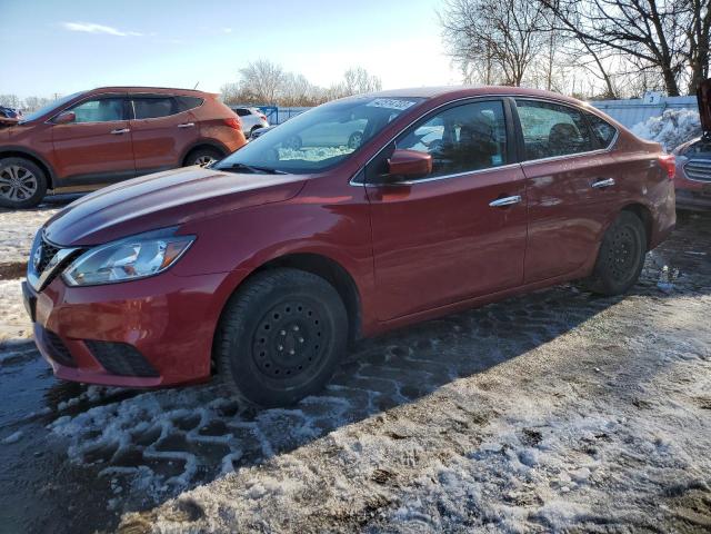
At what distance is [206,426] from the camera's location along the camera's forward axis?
269 cm

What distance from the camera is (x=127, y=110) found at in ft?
27.9

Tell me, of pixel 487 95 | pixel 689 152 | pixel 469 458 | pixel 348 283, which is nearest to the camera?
pixel 469 458

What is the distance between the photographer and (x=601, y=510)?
2.06 meters

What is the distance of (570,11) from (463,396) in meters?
24.5

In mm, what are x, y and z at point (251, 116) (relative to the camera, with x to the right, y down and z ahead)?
(-4147, -6009, 21688)

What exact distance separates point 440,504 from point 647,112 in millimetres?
17521

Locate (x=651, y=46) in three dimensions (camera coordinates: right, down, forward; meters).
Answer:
(11.79, -8.78, 21.62)

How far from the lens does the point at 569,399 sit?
9.46 ft

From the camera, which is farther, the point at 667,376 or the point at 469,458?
the point at 667,376

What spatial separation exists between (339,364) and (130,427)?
1113 mm

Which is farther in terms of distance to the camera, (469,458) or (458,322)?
(458,322)

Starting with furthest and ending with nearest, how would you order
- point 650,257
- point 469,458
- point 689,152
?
1. point 689,152
2. point 650,257
3. point 469,458

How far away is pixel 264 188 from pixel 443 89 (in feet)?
4.91

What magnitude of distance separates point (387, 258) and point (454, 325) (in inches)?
46.4

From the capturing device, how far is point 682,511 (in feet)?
6.74

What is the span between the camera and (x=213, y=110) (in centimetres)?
912

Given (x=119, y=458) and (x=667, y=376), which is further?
(x=667, y=376)

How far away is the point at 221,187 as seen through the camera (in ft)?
9.43

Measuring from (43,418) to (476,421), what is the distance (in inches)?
85.9

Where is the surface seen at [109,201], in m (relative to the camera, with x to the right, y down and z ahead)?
(-1.35, -0.36, 2.98)

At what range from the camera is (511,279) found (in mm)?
3582

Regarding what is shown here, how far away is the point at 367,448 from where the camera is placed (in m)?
2.47
